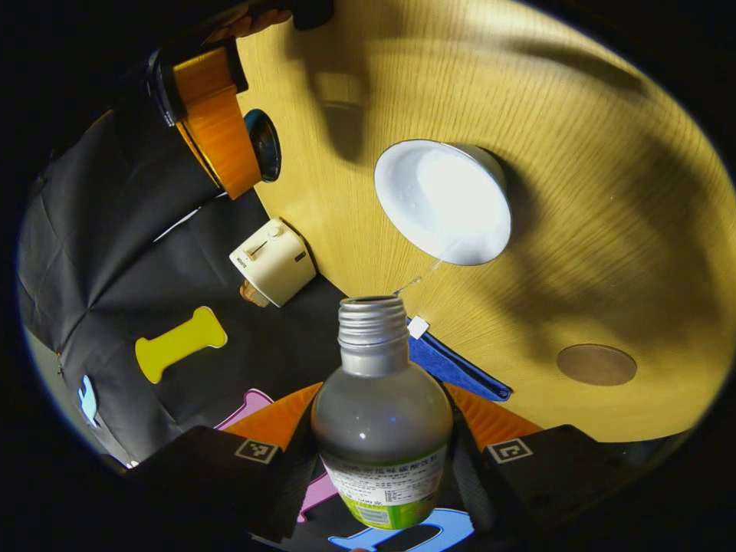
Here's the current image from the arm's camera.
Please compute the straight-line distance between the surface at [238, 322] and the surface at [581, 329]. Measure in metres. Approximately 0.518 m
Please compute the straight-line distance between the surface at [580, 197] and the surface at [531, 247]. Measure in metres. Approximately 0.059 m
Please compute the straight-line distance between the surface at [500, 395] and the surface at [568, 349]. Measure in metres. Approximately 0.204 m
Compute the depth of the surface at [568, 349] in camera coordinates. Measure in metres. Approximately 0.171 m
